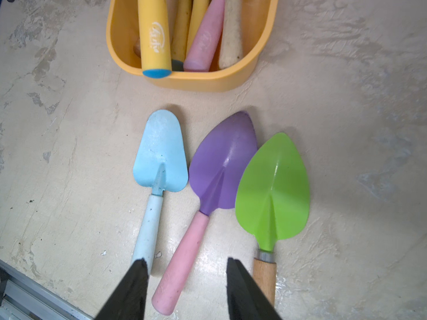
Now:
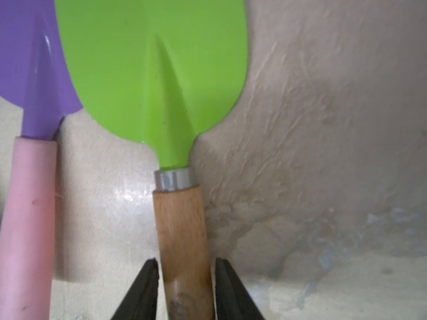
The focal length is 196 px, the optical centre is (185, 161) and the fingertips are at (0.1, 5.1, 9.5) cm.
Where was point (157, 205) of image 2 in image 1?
[255, 264]
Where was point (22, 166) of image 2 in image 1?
[198, 225]
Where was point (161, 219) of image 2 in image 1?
[257, 272]
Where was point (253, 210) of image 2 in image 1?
[295, 284]
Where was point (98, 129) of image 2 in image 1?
[230, 219]
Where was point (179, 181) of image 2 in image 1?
[267, 258]
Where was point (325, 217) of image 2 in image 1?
[330, 301]
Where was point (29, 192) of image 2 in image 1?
[198, 237]
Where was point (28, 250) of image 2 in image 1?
[188, 263]
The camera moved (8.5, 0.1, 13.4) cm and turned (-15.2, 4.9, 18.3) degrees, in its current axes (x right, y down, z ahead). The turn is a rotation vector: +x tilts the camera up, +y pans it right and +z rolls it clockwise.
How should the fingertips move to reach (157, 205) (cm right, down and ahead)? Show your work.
Match in image 1: (255, 264)
Lens distortion: small
Corrected for the turn = (255, 264) rotated by (15.2, -4.9, -18.3) degrees = (250, 182)
Disparity in x = 250 − 157 = 93 px
Pixels from centre = 250 − 185 = 65 px
Depth = (focal length × move right − pixels from centre × move ahead) / disparity = (196 × 8.5 − 65 × 13.4) / 93 = (1666 − 871) / 93 = 795 / 93 = 8.5 cm
Right of the camera = (x − centre x) × depth / focal length = (157 − 185) × 8.5 / 196 = -1.2 cm
Down from the camera = (y − centre y) × depth / focal length = (205 − 161) × 8.5 / 196 = 1.9 cm
Offset = (right, down, depth) − fingertips = (-1.2, 1.9, 8.5) − (0.1, 5.1, 9.5) = (-1.3, -3.2, -1.0) cm
If I closed now, would that point be between the fingertips? no
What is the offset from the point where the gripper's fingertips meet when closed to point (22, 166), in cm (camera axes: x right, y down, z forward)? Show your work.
Match in image 1: (198, 225)
Lens distortion: small
Corrected for the turn = (198, 225) rotated by (15.2, -4.9, -18.3) degrees = (192, 167)
Disparity in x = 192 − 22 = 170 px
Pixels from centre = 192 − 185 = 7 px
Depth = (focal length × move right − pixels from centre × move ahead) / disparity = (196 × 8.5 − 7 × 13.4) / 170 = (1666 − 93.8) / 170 = 1572.2 / 170 = 9.2 cm
Right of the camera = (x − centre x) × depth / focal length = (22 − 185) × 9.2 / 196 = -7.7 cm
Down from the camera = (y − centre y) × depth / focal length = (166 − 161) × 9.2 / 196 = 0.2 cm
Offset = (right, down, depth) − fingertips = (-7.7, 0.2, 9.2) − (0.1, 5.1, 9.5) = (-7.8, -4.9, -0.3) cm
If I closed now, would that point be between the fingertips? no
